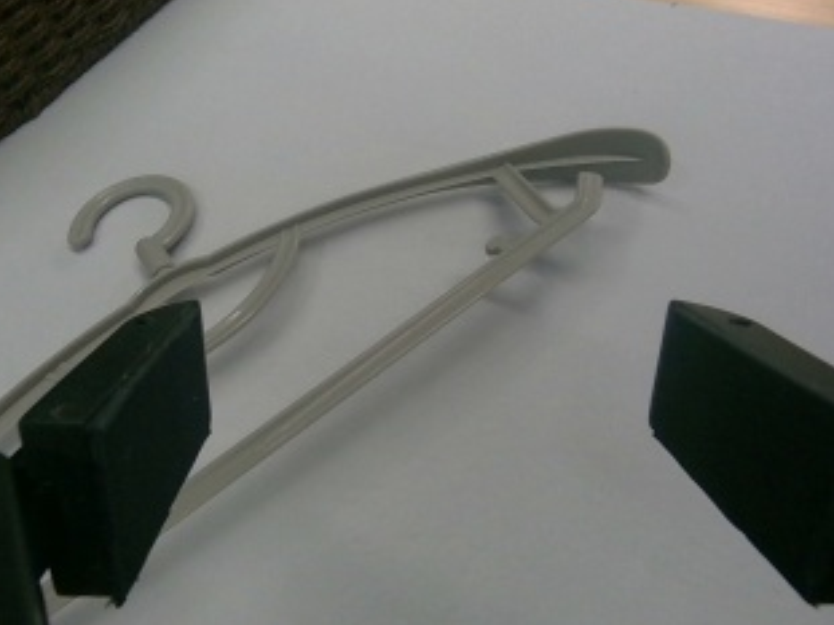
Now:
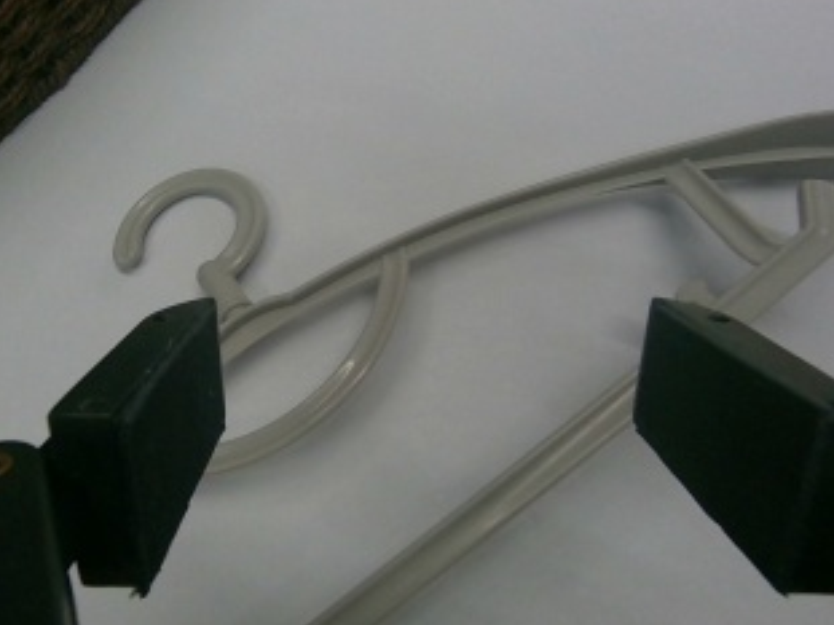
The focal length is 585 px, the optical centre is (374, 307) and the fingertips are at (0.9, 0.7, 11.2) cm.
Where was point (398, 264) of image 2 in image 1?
[291, 238]
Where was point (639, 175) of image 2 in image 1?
[475, 174]
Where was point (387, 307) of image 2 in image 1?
[277, 270]
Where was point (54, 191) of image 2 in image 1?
[21, 194]
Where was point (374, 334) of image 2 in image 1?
[262, 291]
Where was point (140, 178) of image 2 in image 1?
[95, 182]
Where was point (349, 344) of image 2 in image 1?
[241, 299]
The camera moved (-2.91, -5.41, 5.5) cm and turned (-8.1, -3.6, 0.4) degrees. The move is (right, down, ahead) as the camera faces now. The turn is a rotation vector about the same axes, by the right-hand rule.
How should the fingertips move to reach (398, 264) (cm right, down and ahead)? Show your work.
Same point in image 1: (291, 238)
Lens distortion: small
With the camera's turn undone = (291, 238) rotated by (8.1, 3.6, -0.4) degrees = (326, 153)
Disparity in y = 153 - 264 = -111 px
Pixels from centre = 153 - 307 = -154 px
Depth = (focal length * move down - pixels from centre * move ahead) / disparity = (585 * (-5.41) - (-154) * 5.5) / (-111) = (-3164.85 - (-847)) / (-111) = -2317.85 / (-111) = 20.9 cm
Right of the camera = (x - centre x) * depth / focal length = (398 - 374) * 20.9 / 585 = 0.9 cm
Down from the camera = (y - centre y) * depth / focal length = (264 - 307) * 20.9 / 585 = -1.5 cm
From the fingertips = (right, down, depth) - fingertips = (0.9, -1.5, 20.9) - (0.9, 0.7, 11.2) = (0.0, -2.2, 9.7) cm
Would the fingertips close on that exact spot? no
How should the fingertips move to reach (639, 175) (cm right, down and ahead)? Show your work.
Same point in image 1: (475, 174)
Lens distortion: small
With the camera's turn undone = (475, 174) rotated by (8.1, 3.6, -0.4) degrees = (517, 80)
Disparity in x = 517 - 639 = -122 px
Pixels from centre = 517 - 374 = 143 px
Depth = (focal length * move right - pixels from centre * move ahead) / disparity = (585 * (-2.91) - 143 * 5.5) / (-122) = (-1702.35 - 786.5) / (-122) = -2488.85 / (-122) = 20.4 cm
Right of the camera = (x - centre x) * depth / focal length = (639 - 374) * 20.4 / 585 = 9.2 cm
Down from the camera = (y - centre y) * depth / focal length = (175 - 307) * 20.4 / 585 = -4.6 cm
From the fingertips = (right, down, depth) - fingertips = (9.2, -4.6, 20.4) - (0.9, 0.7, 11.2) = (8.3, -5.3, 9.2) cm
Would the fingertips close on that exact spot? no
